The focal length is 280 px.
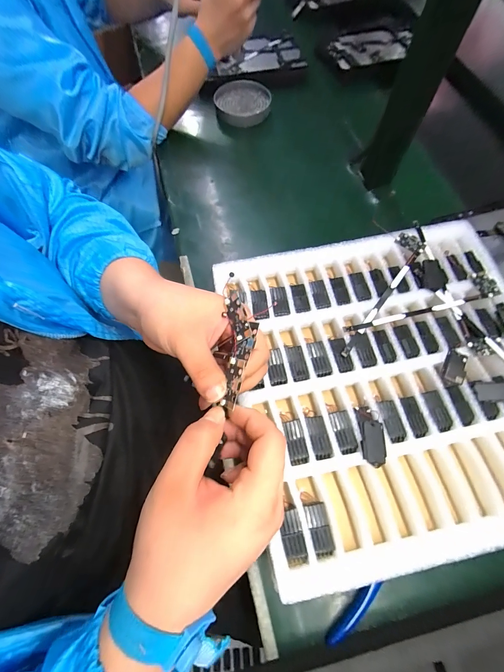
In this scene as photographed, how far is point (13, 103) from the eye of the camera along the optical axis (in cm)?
49.5

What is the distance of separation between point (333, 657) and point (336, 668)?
11 mm

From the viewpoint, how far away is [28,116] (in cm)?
51.2

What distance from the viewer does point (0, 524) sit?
17.4cm

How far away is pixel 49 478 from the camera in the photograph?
0.696 feet

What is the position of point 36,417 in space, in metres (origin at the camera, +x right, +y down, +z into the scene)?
(-0.172, 0.067, 0.224)

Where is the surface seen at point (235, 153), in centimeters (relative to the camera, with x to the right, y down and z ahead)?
(-3.3, -37.2, 61.5)

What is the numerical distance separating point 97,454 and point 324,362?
237mm

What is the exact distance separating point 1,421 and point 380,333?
0.354 m

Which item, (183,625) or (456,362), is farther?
(456,362)

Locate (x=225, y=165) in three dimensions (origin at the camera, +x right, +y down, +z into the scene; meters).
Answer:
(-0.054, -0.343, 0.605)

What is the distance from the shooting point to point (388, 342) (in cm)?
31.8

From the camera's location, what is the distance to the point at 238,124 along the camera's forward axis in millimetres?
616

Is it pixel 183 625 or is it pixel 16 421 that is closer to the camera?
pixel 183 625

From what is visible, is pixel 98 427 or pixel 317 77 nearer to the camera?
pixel 98 427

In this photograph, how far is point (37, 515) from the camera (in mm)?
197

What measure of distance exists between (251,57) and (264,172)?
0.353 metres

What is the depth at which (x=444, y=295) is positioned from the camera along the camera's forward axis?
1.116 ft

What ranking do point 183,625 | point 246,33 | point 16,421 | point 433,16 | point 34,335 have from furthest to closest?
point 246,33 > point 433,16 > point 34,335 > point 16,421 > point 183,625

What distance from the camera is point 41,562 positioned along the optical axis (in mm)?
190

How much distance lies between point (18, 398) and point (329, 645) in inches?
14.26

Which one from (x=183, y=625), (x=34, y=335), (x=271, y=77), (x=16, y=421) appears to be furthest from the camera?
(x=271, y=77)

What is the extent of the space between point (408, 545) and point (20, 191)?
0.475 m
